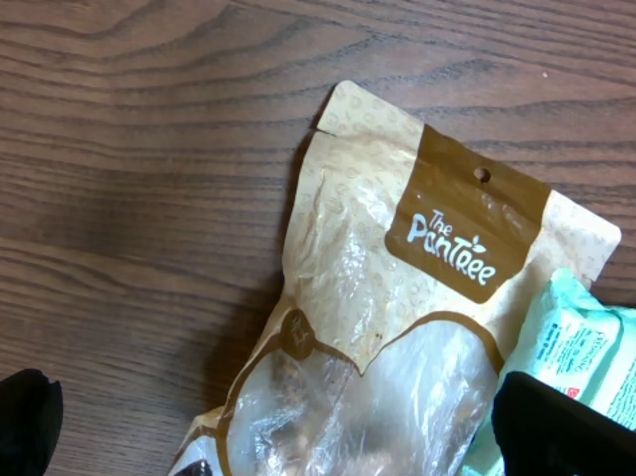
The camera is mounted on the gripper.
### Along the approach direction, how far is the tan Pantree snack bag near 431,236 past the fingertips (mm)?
94 mm

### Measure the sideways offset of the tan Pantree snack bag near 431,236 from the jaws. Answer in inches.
right by 2.8 in

